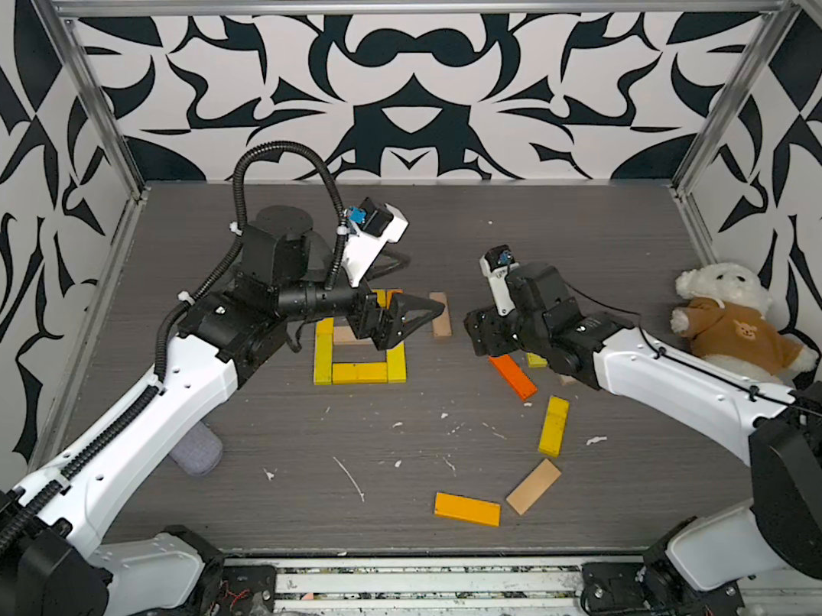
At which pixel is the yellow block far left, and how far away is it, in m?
(323, 363), 0.961 m
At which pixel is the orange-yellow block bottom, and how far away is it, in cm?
(465, 510), 82.0 cm
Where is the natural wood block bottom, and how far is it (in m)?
(535, 485), 0.839 m
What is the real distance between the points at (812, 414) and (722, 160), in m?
0.809
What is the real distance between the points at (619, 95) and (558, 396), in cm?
59.0
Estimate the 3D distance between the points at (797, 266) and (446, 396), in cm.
61.4
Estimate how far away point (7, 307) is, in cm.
87.0
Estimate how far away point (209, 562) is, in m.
0.645
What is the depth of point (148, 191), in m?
1.240
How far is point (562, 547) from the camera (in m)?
0.800
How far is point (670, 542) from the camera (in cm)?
65.8
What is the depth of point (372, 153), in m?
1.223
